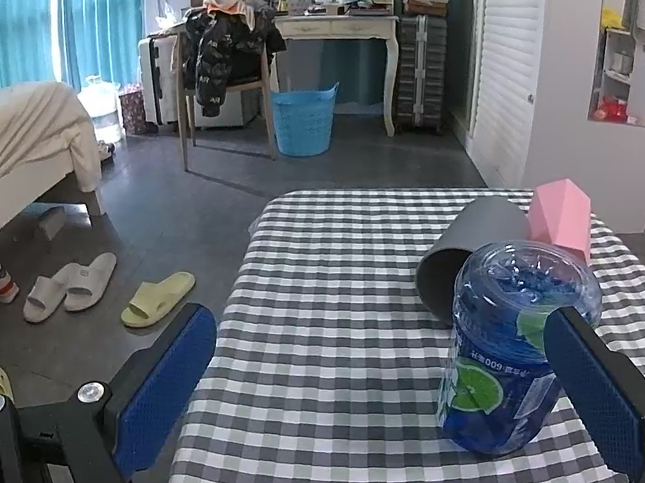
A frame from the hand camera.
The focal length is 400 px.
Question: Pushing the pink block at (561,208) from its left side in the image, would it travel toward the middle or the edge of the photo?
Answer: the edge

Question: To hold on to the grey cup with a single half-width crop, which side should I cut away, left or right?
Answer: left

